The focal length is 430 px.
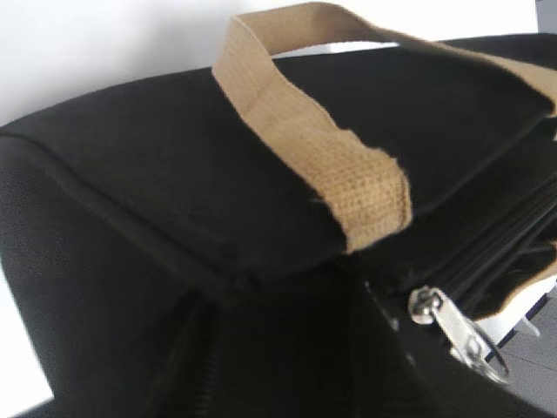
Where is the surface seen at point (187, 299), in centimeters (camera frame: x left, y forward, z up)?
(2.2, 10.1, -2.4)

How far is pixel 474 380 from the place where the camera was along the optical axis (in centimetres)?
7.3

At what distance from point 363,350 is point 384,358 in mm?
17

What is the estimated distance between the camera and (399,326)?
9.1 cm

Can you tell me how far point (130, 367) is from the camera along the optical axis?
0.07 m

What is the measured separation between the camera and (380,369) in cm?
9.1

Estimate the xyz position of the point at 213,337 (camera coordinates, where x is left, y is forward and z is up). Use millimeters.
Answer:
(15, 94, -31)

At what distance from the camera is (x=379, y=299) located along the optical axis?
0.10m

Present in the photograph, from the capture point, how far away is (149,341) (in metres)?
0.08

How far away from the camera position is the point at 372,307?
0.326 ft

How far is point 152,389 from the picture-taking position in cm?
6.8

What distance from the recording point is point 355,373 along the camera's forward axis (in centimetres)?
11.0

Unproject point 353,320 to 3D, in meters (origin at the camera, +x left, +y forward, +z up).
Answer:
(-0.019, 0.110, -0.032)
